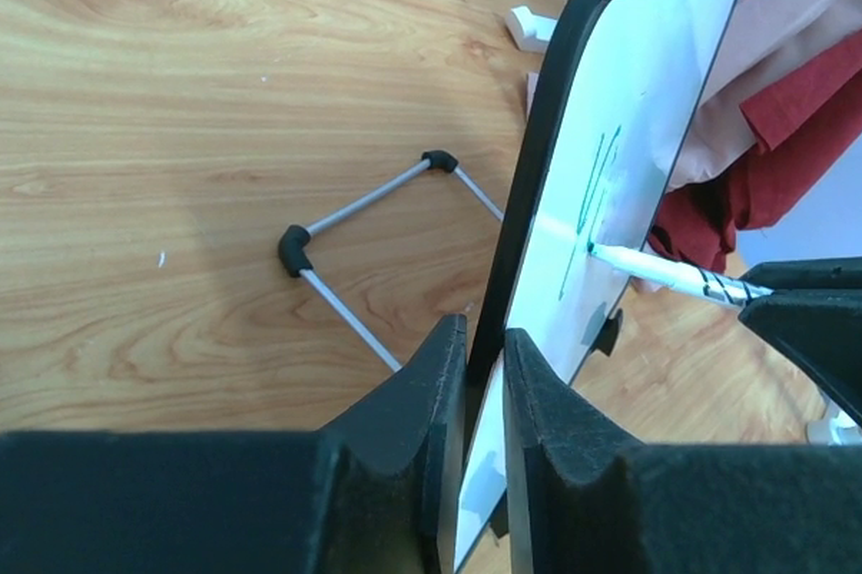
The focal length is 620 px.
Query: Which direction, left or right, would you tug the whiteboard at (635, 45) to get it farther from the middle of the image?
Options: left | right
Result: right
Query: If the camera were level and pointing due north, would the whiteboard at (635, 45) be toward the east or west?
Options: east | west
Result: east
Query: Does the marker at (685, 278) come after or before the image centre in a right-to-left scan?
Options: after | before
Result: before
